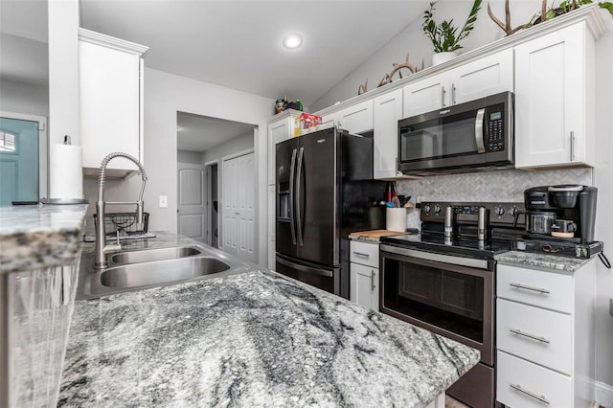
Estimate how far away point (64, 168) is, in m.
1.480
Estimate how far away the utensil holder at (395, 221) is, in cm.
272.9
